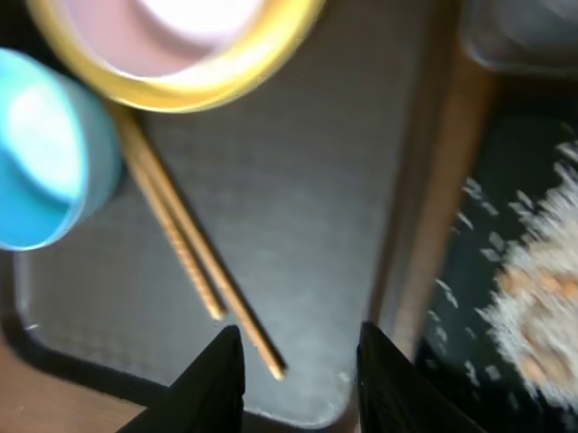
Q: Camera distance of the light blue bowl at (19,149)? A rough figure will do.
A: Roughly 28 centimeters
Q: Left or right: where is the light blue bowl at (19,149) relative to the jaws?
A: Left
